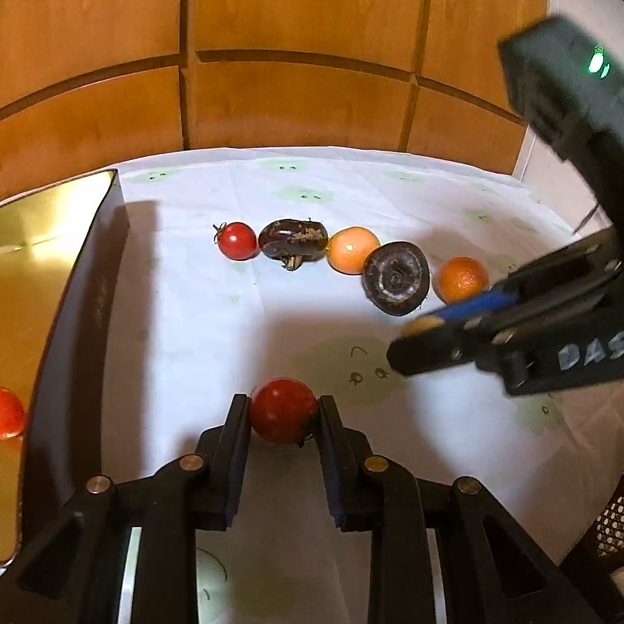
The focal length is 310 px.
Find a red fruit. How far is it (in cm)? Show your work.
Position in the image: (282, 415)
Opposite edges: (249, 408), (316, 413)
Size in pixels = √((316 − 249)² + (413 − 408)²) = 67 px
Physical size ≈ 2.4 cm
Depth = focal length × physical size / size in pixels = 310 × 2.4 / 67 = 11.1 cm
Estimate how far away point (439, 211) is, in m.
0.318
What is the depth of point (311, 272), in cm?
21.6
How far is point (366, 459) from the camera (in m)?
0.077
